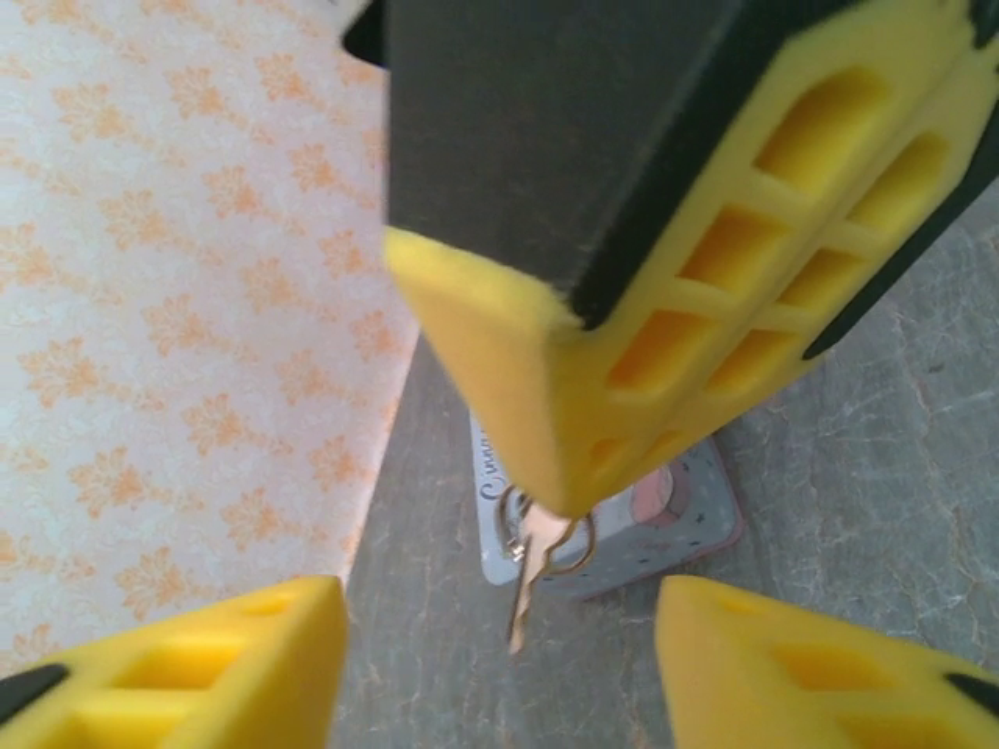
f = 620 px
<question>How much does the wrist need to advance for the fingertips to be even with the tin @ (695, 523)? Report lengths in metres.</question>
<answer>0.172 m</answer>
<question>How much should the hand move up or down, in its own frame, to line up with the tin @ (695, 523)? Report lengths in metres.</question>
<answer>0.125 m down</answer>
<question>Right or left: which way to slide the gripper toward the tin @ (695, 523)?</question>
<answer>right</answer>
